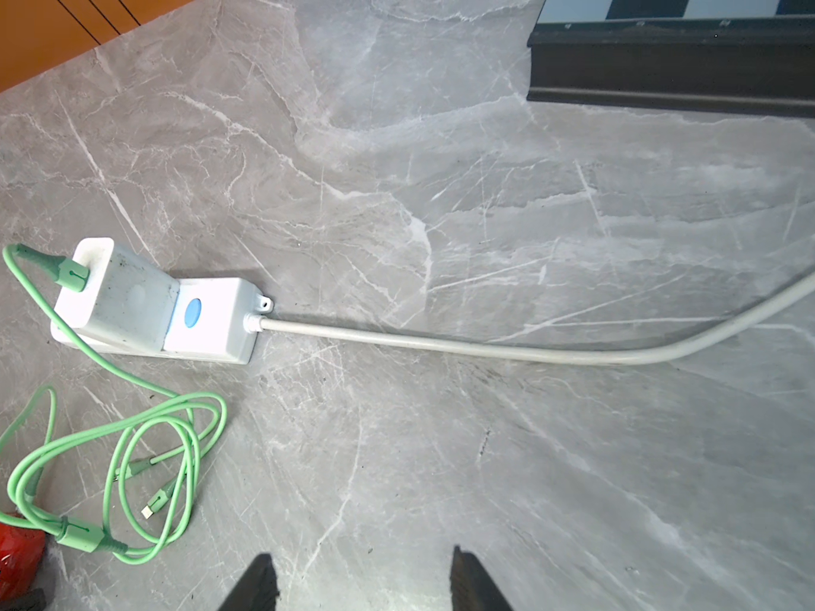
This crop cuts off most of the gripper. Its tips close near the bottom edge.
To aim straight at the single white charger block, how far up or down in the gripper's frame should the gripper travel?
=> 0.5 centimetres up
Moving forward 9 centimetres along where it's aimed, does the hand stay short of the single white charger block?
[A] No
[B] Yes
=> B
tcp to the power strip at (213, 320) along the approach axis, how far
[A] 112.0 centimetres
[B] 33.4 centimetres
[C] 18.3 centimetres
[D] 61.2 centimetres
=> C
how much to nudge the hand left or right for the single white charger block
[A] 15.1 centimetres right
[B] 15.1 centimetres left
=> B
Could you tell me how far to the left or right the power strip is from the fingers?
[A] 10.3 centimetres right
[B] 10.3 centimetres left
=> B
